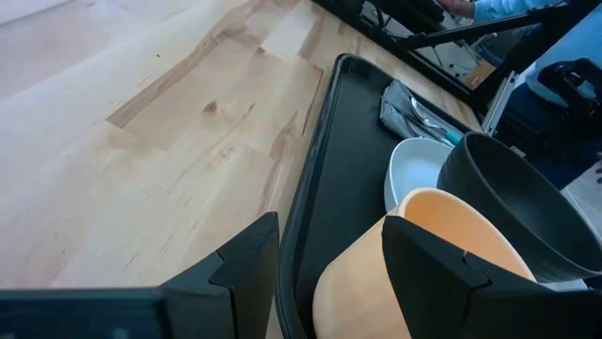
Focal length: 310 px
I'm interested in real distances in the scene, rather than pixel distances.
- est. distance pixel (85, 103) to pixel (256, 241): 8.1 inches.
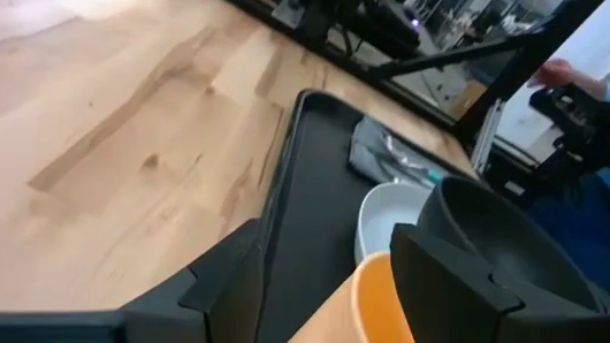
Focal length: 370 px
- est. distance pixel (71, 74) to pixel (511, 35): 29.6 inches.
